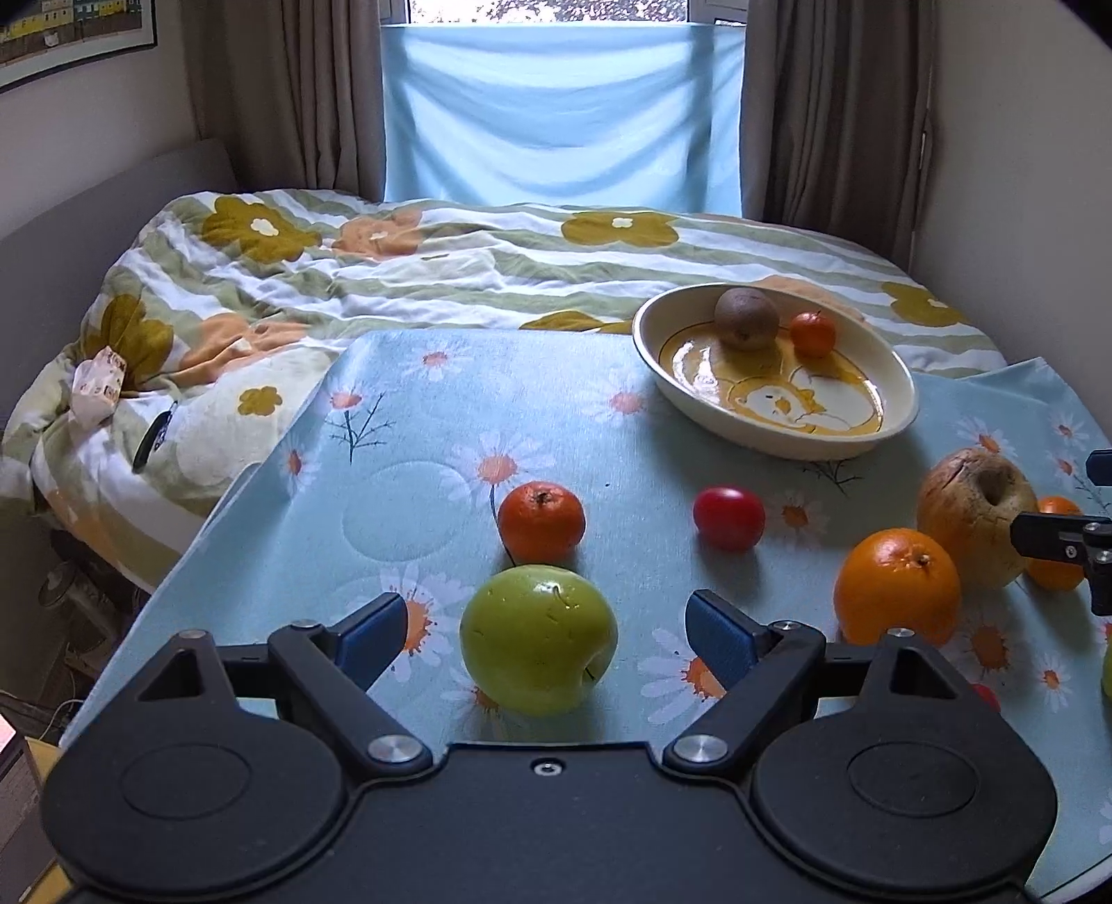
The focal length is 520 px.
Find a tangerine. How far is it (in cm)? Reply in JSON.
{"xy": [543, 523], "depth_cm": 22.0}
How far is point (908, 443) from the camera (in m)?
0.286
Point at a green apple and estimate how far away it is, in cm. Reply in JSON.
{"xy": [539, 640], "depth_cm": 14.8}
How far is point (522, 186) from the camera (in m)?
1.429
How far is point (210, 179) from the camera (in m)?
1.109
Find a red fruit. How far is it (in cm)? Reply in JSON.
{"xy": [728, 519], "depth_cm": 22.3}
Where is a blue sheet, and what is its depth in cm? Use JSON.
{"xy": [557, 112], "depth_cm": 126.5}
